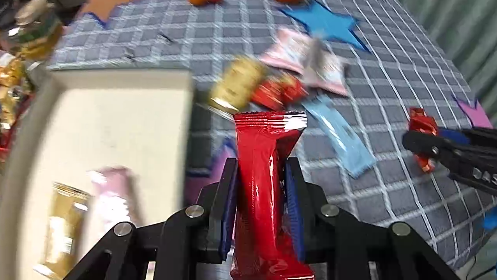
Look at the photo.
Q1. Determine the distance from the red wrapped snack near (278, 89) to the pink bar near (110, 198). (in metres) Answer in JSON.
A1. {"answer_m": 0.195}

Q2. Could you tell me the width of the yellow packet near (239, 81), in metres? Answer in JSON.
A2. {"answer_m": 0.044}

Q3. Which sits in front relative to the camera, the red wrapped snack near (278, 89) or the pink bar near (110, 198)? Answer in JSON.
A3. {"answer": "pink bar"}

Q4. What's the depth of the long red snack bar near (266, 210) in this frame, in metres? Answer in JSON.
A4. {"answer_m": 0.097}

